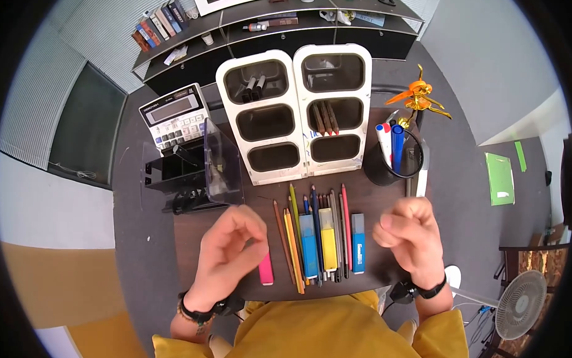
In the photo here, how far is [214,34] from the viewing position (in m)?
1.02

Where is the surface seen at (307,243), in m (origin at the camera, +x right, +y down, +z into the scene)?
(0.038, 0.113, 0.324)

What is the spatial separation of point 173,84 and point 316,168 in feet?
4.56

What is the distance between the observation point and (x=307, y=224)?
333 mm

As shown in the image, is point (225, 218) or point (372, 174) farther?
point (372, 174)

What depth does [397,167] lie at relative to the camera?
31.0 centimetres

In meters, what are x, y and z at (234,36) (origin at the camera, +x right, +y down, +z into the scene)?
(-0.354, -0.977, 1.016)

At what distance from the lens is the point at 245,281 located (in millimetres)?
342

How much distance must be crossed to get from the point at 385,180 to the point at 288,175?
200 millimetres

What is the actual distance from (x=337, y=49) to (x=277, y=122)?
0.16 meters

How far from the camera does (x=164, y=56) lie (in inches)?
40.44

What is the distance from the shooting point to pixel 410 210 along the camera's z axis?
18.0 centimetres

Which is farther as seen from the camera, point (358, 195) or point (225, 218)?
point (358, 195)

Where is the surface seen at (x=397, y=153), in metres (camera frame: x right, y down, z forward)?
(0.187, -0.044, 0.282)

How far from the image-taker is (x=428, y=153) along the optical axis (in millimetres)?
306

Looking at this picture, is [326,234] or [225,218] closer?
[225,218]

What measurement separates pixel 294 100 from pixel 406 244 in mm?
237

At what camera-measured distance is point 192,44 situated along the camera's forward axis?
1.04 meters

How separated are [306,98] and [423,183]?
0.28 metres

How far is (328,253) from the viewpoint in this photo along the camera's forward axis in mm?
322

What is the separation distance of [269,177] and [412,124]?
0.33 metres
